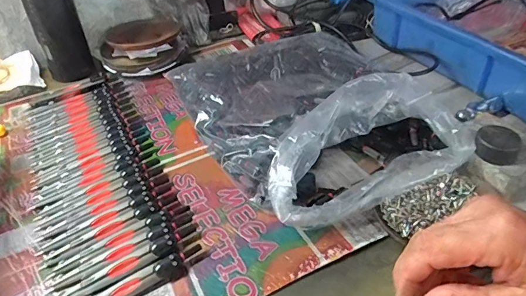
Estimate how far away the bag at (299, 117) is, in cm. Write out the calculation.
Edge pixels: (166, 75), (473, 152)
Physical size ≈ 37.4 cm
Apparent size = √((473 - 166)² + (152 - 75)²) = 317 px
Focal length ≈ 410 px
Depth = focal length × physical size / apparent size = 410 × 37.4 / 317 = 48.4 cm
